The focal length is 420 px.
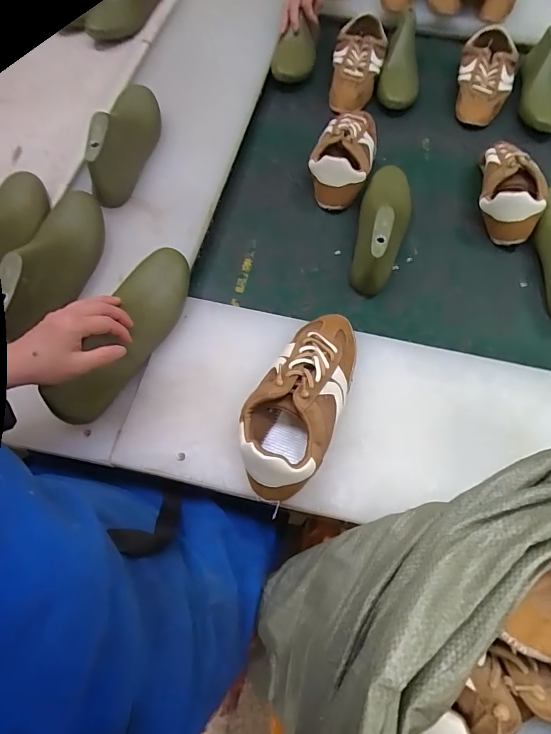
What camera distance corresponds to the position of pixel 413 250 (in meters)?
0.695

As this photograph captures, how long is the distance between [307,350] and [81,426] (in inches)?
11.13

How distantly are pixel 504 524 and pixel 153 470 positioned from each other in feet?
1.173

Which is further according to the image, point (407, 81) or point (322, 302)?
point (407, 81)

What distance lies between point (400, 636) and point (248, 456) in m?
0.209

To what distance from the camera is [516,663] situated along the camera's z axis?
0.326 meters

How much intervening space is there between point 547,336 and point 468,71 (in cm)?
59.3

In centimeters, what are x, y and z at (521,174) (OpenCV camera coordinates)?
(40.2, -31.4, 68.2)

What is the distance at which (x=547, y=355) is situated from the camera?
0.610m

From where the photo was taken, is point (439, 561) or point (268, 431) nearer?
point (439, 561)

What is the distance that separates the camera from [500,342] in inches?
24.61

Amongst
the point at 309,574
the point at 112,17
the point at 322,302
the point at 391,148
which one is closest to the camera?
the point at 309,574

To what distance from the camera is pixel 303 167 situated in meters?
0.750

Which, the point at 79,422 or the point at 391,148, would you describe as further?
the point at 391,148

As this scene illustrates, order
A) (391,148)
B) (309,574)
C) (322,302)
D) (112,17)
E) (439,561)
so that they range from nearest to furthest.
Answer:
(439,561) → (309,574) → (322,302) → (391,148) → (112,17)

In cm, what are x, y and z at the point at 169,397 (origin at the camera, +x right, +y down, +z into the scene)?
(-13.1, 3.7, 51.3)

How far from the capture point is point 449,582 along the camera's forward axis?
0.274 m

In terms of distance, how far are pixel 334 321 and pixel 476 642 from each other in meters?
0.372

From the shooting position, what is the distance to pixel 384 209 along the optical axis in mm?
607

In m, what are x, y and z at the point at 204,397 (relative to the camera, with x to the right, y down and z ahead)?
(-0.089, 0.037, 0.518)

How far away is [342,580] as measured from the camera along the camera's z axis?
42.4 centimetres

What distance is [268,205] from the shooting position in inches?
28.17

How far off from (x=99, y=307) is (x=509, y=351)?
0.559m
